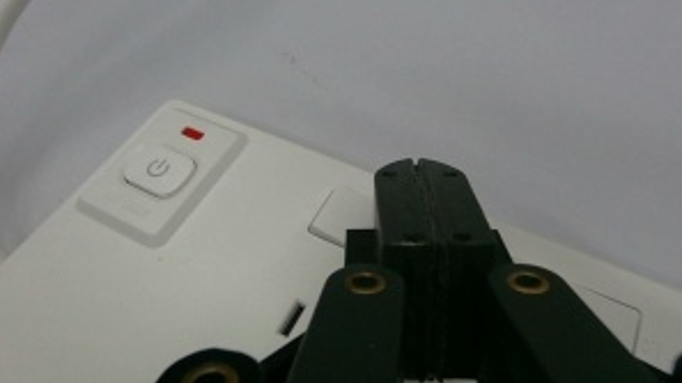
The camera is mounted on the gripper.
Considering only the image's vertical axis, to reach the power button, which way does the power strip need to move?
up
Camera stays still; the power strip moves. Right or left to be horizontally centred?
right
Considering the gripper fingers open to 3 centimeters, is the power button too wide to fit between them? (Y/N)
N
